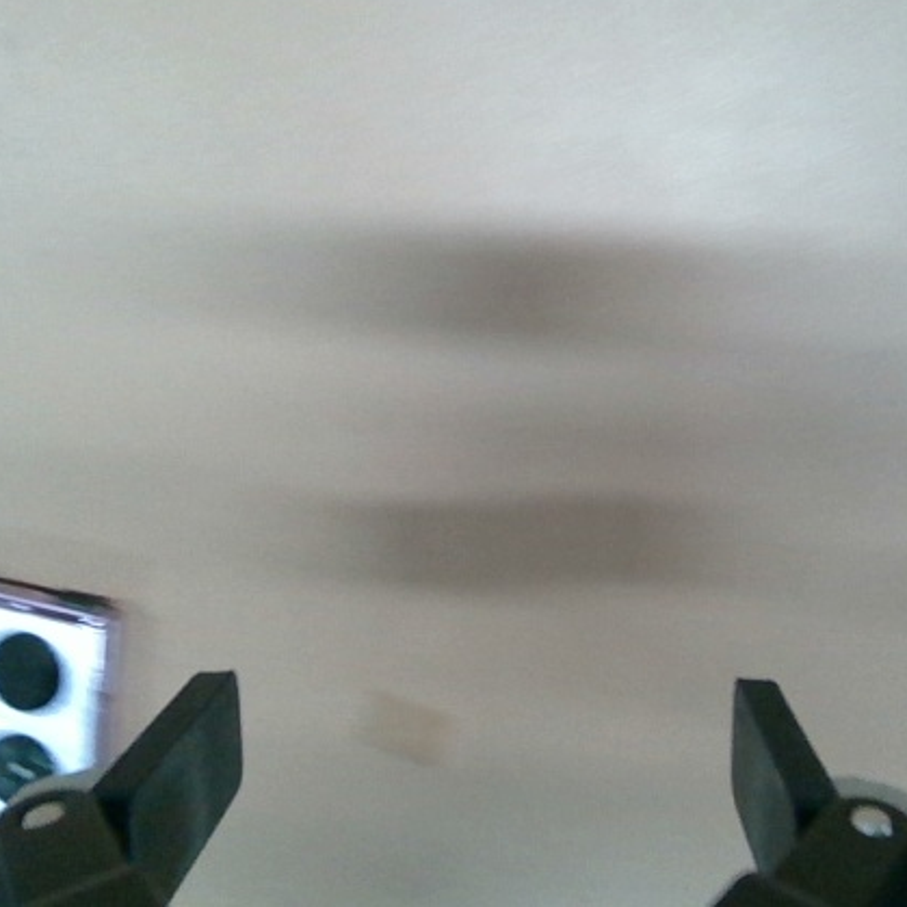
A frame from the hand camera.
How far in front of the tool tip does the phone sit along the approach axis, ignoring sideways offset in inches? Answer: 5.0
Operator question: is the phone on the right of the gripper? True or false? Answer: False.
